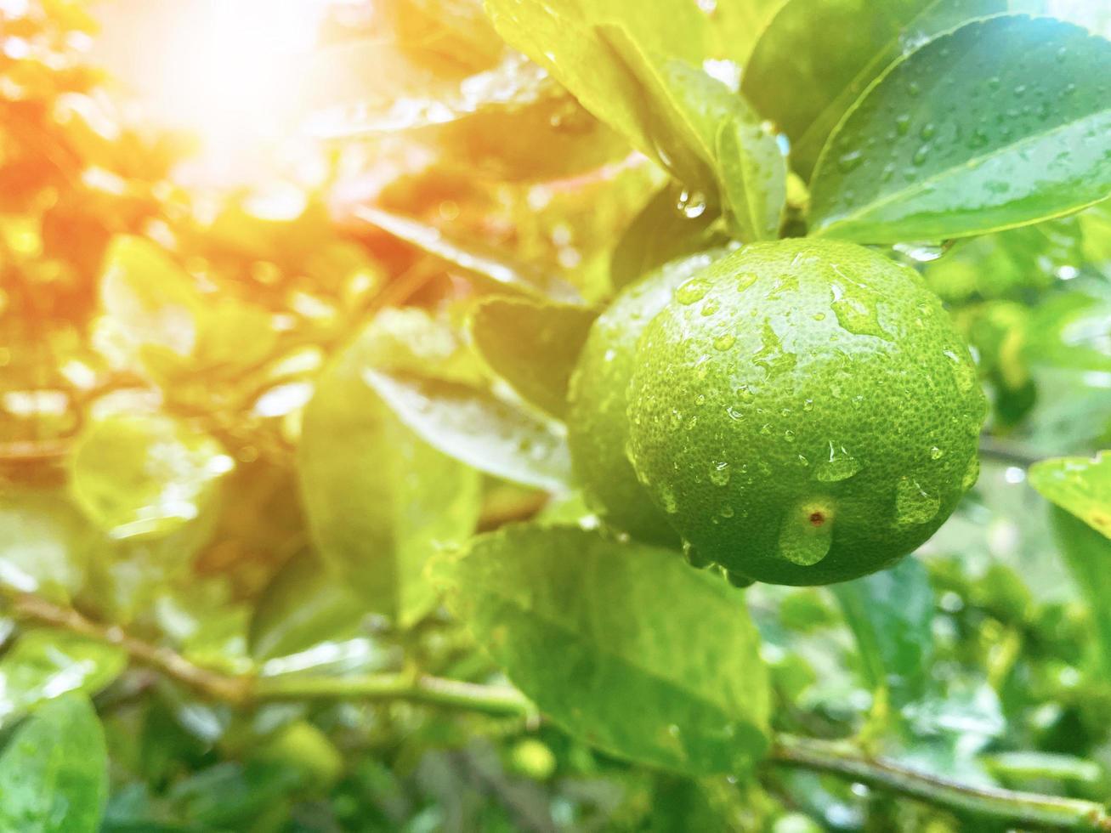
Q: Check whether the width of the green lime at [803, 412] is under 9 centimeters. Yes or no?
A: Yes
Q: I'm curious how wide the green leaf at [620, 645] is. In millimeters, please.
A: 34 millimeters
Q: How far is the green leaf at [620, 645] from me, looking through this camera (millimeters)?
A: 195 millimeters
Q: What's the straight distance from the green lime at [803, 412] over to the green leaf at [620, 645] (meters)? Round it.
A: 0.07 meters
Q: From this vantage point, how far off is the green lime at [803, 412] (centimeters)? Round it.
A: 14 centimeters
